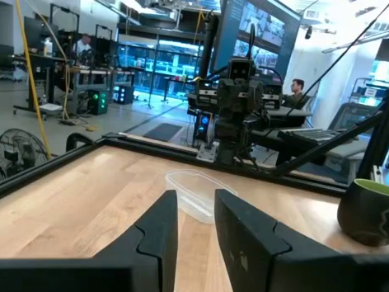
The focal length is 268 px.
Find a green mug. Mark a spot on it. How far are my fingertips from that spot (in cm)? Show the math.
Where the fingertips would meet: at (194, 198), depth ≈ 11.0 cm
Green mug: at (373, 209), depth ≈ 46.9 cm
Ahead = object depth − fingertip depth = 46.9 − 11.0 = 35.9 cm
Right of the fingertips ≈ 35.3 cm
Down from the fingertips ≈ 8.5 cm
Total distance = √(ahead² + right² + down²) = √(35.9² + 35.3² + 8.5²) = 51.1 cm
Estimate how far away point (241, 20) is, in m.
1.241
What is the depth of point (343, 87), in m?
4.935
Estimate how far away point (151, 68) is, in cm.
588.9
